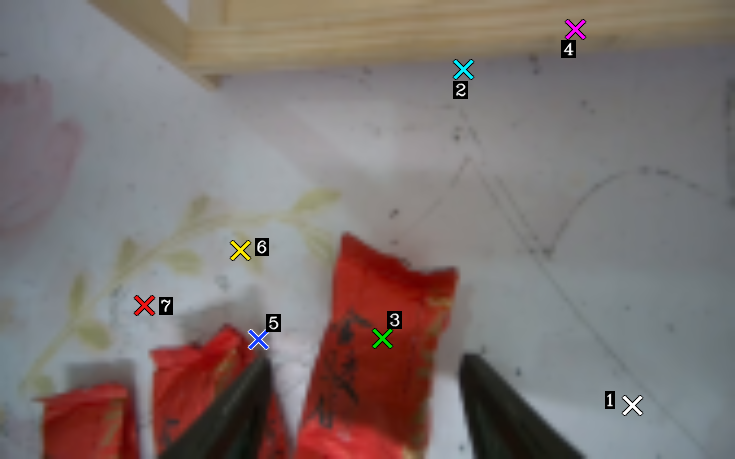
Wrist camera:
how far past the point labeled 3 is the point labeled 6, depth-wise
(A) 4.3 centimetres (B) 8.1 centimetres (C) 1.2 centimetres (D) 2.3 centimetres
(A) 4.3 centimetres
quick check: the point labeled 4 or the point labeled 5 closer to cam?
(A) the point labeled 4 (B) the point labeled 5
(A) the point labeled 4
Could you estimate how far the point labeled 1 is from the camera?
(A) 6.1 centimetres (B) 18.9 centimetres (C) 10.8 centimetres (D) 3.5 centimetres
(C) 10.8 centimetres
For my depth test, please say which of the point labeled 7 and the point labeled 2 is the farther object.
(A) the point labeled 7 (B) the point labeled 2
(A) the point labeled 7
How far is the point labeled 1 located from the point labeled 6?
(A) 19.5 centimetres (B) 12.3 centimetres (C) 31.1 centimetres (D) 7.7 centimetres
(A) 19.5 centimetres
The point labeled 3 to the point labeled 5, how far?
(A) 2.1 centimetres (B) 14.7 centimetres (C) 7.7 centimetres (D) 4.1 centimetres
(C) 7.7 centimetres
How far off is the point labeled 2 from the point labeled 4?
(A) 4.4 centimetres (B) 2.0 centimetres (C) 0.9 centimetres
(A) 4.4 centimetres
